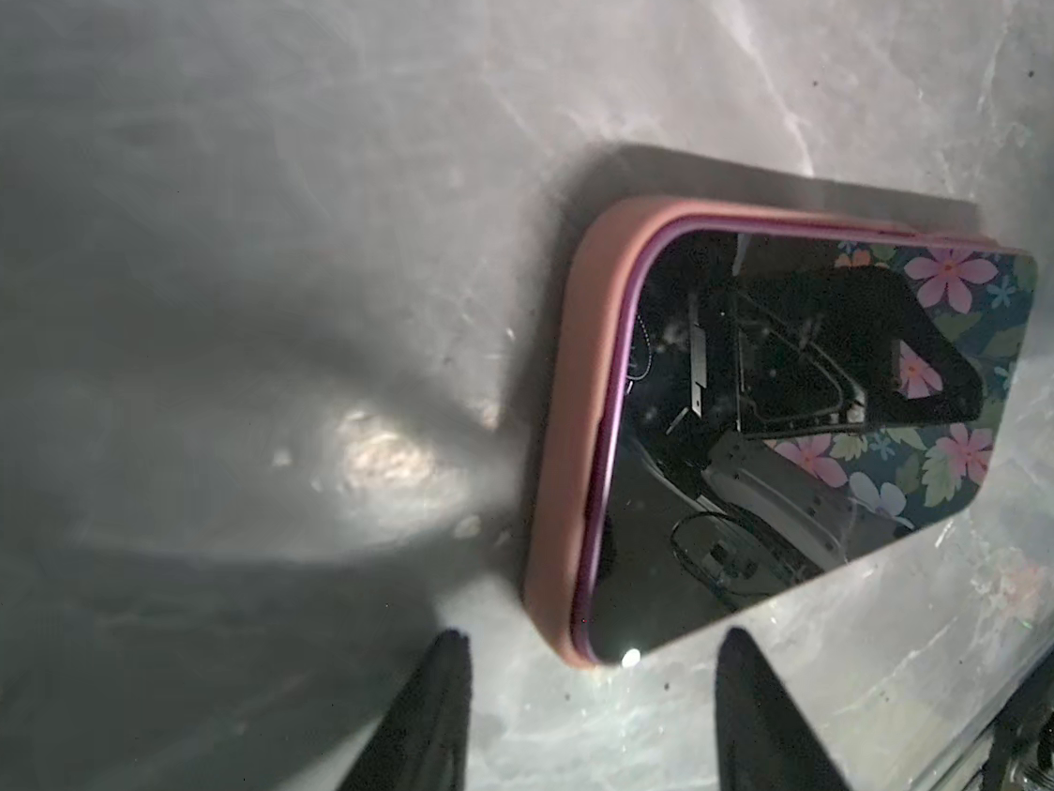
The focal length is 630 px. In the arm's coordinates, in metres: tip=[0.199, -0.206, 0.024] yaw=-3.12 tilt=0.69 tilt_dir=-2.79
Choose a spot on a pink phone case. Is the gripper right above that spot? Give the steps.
Pink phone case: pixel (618, 248)
Where the gripper would land: (568, 646)
Gap right in the picture ≈ 0.009 m
Gap up in the picture ≈ 0.058 m
Picture right, in the arm's axes = (cos(yaw), sin(yaw)) = (cos(-3.12), sin(-3.12)) = (-1.000, -0.022)
Picture up, in the arm's axes = (-sin(yaw), cos(yaw)) = (0.022, -1.000)
Move = gap right * picture right + gap up * picture up = 0.009 * (-1.000, -0.022) + 0.058 * (0.022, -1.000) = (-0.008, -0.058) m
Goal = tip + move = (0.199, -0.206) + (-0.008, -0.058) = (0.191, -0.264) m
Length of the move = sqrt((-0.008)^2 + (-0.058)^2) = 0.059 m
Lined up (within 0.02 m)? 0.059 >= 0.02, so no
